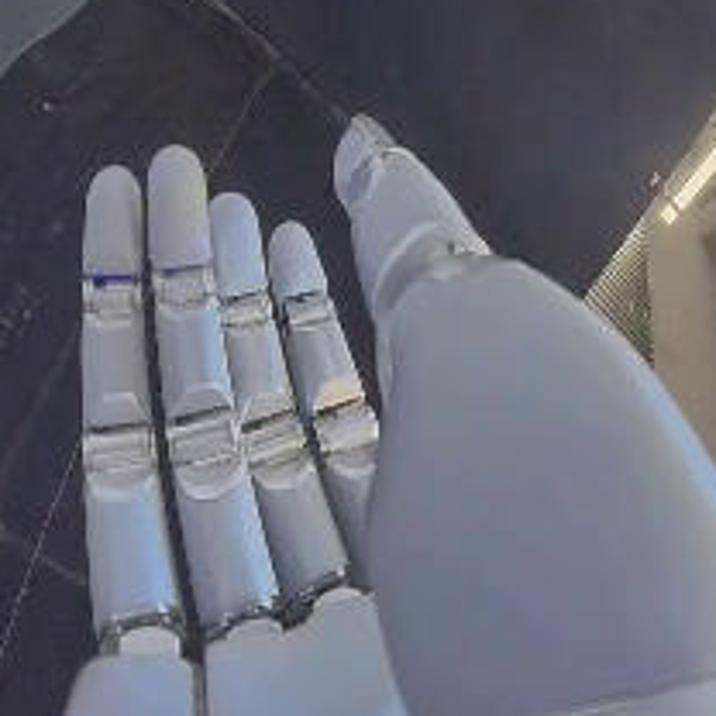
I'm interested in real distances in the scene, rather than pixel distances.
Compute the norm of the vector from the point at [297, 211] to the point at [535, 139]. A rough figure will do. 558 millimetres.
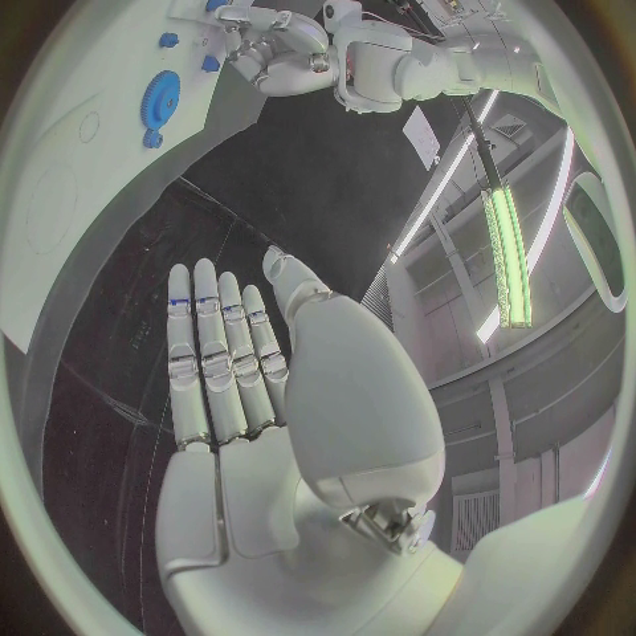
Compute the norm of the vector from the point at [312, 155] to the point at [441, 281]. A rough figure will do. 2553 millimetres.
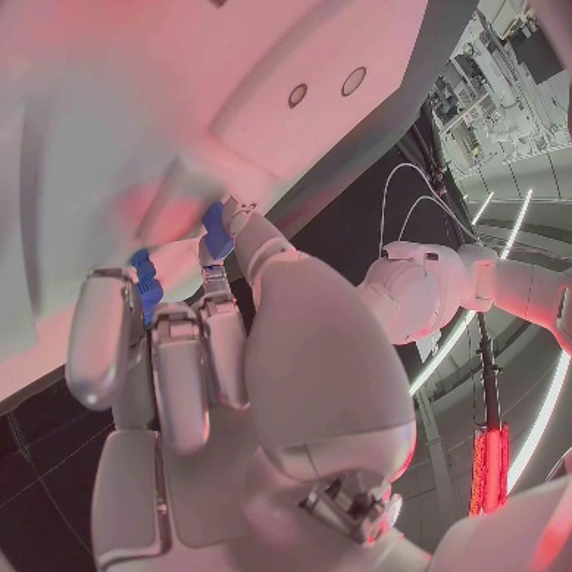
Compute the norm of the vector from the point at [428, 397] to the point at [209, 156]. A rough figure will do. 3448 millimetres.
